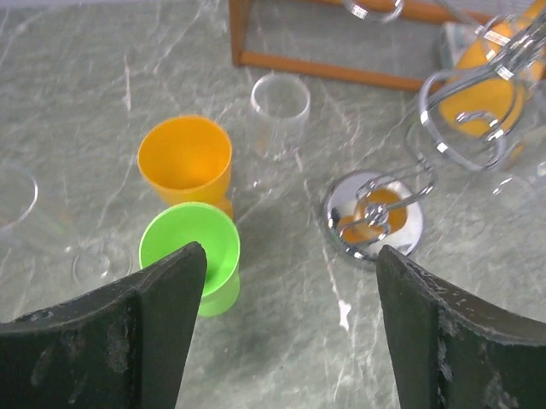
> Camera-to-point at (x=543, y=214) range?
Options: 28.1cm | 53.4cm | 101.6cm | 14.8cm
53.4cm
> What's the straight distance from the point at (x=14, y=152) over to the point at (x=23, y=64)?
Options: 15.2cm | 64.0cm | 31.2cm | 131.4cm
15.2cm
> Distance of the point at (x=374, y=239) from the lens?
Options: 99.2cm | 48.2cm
48.2cm
